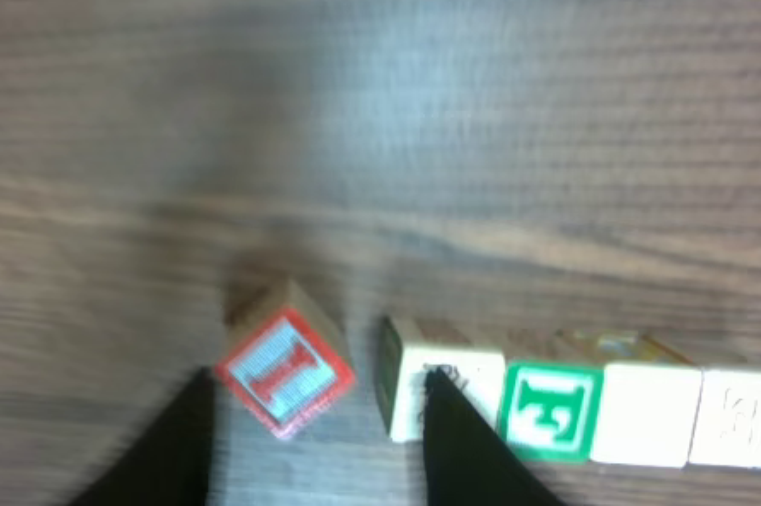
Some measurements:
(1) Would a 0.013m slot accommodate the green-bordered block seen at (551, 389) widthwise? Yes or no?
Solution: no
